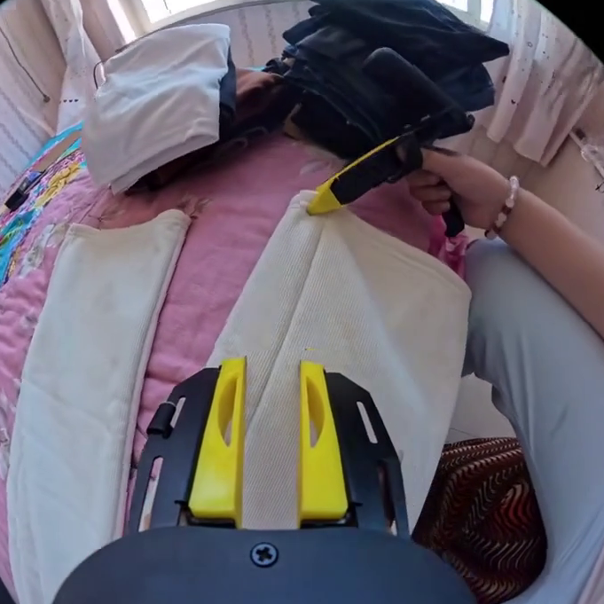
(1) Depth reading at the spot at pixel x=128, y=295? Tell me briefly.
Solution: It's 249 mm away.
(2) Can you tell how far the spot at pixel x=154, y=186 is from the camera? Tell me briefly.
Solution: It's about 368 mm away.
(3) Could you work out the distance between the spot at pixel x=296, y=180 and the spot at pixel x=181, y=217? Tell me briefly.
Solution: My estimate is 166 mm.
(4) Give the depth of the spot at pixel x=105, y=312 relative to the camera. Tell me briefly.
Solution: 242 mm or so.
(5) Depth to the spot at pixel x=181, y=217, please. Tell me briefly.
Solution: That's 287 mm.
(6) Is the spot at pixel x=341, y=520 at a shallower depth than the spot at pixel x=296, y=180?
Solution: Yes.
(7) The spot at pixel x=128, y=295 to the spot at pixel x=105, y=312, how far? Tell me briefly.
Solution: I'd say 39 mm.
